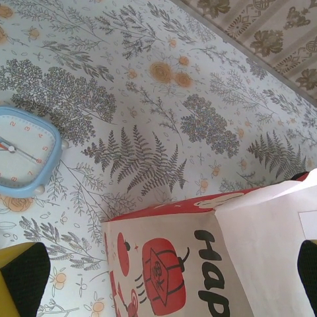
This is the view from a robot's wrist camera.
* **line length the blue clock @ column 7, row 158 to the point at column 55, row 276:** 14.6 cm
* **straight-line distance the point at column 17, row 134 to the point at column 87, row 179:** 9.9 cm
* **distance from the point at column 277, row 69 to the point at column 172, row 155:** 36.7 cm
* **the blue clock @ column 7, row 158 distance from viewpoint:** 28.5 cm
